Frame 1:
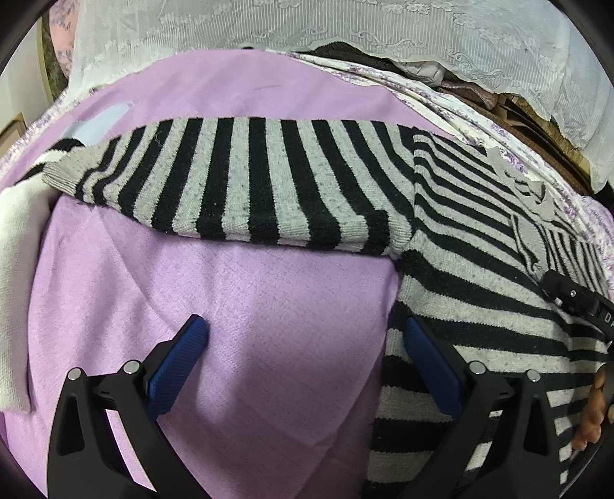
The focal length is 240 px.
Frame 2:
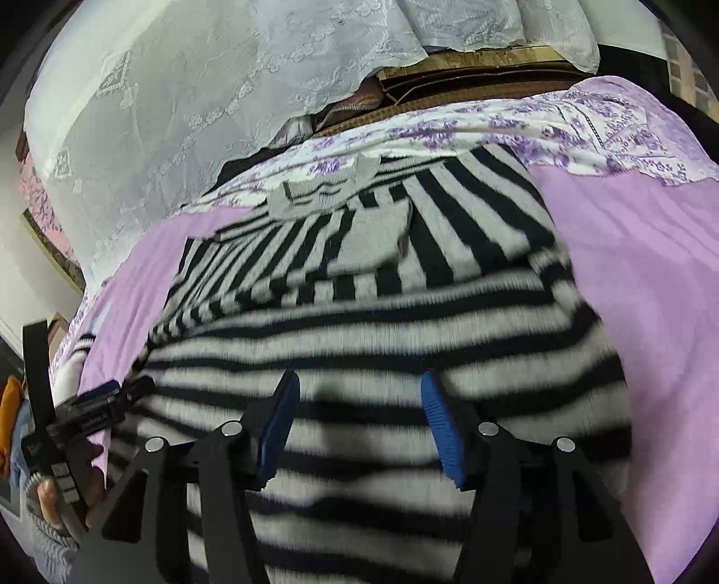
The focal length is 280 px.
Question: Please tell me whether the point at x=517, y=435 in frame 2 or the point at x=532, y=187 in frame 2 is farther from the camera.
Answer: the point at x=532, y=187 in frame 2

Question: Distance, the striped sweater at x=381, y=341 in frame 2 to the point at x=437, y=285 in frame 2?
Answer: 4.3cm

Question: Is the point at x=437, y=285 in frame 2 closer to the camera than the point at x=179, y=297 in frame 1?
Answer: no

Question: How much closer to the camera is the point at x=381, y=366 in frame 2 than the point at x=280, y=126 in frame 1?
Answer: 5.3cm

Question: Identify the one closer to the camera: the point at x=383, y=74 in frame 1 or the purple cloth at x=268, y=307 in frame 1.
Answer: the purple cloth at x=268, y=307 in frame 1

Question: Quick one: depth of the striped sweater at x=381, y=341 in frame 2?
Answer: 14.3cm

